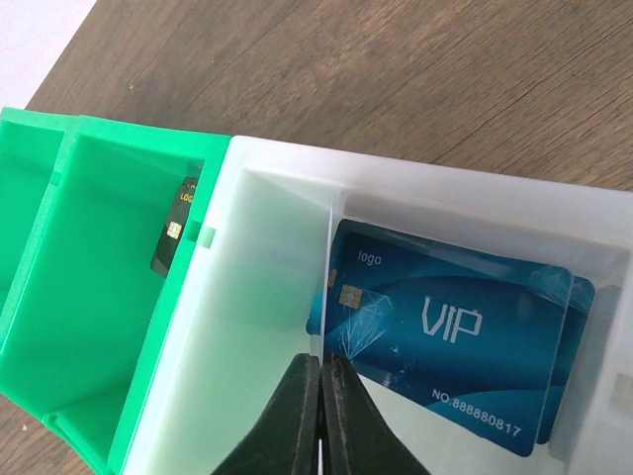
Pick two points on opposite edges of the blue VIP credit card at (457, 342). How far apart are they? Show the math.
Real size ~ 8.1 cm
Opposite edges: (326, 313), (553, 364)
Size in the image = sqrt((553 - 326)**2 + (364 - 313)**2) = 233 px
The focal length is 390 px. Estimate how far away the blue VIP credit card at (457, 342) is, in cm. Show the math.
Depth = focal length * real size / size in the image = 390 * 8.1 / 233 = 13.6 cm
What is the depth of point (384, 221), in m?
0.141
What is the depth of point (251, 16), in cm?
26.4
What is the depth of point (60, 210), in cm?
19.3
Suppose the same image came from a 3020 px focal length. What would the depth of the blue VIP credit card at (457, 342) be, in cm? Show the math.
Depth = focal length * real size / size in the image = 3020 * 8.1 / 233 = 105.0 cm
